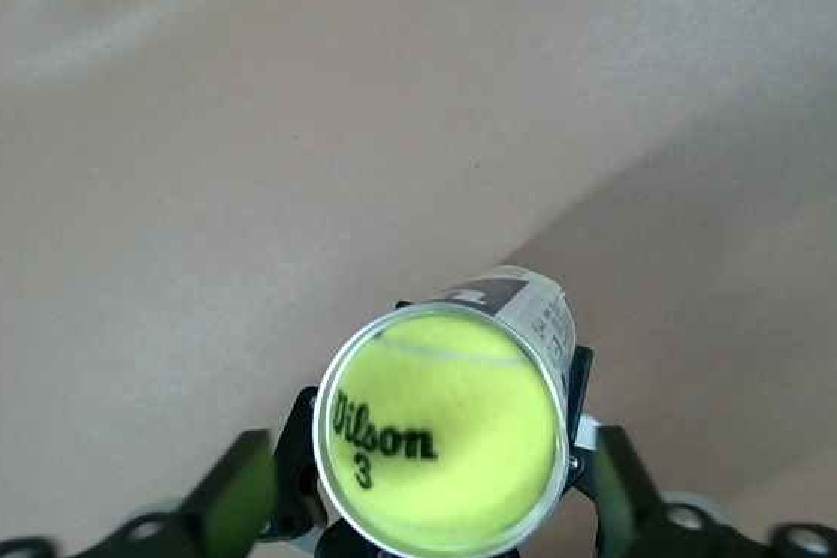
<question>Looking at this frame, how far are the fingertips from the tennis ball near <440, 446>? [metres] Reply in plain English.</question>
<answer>The straight-line distance between the gripper tips and the tennis ball near <440, 446> is 0.005 metres.</answer>
